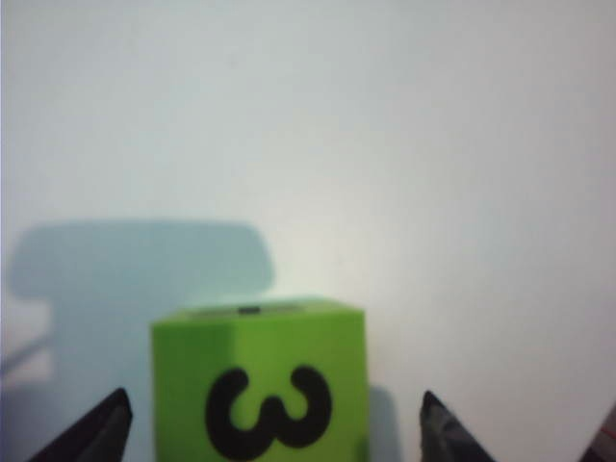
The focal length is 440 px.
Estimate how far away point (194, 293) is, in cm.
15.0
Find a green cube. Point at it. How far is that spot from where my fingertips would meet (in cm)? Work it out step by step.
Where the fingertips would meet: pixel (273, 407), depth ~ 9.5 cm
Green cube: pixel (264, 382), depth ~ 10.3 cm
Forward = object depth - fingertip depth = 10.3 - 9.5 = 0.8 cm
Right of the fingertips ~ -0.3 cm
Down from the fingertips ~ -0.2 cm
Distance = sqrt(forward**2 + right**2 + down**2) = sqrt(0.8**2 + (-0.3)**2 + (-0.2)**2) = 0.9 cm
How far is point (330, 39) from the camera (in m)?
0.160
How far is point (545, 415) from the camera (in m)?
0.164
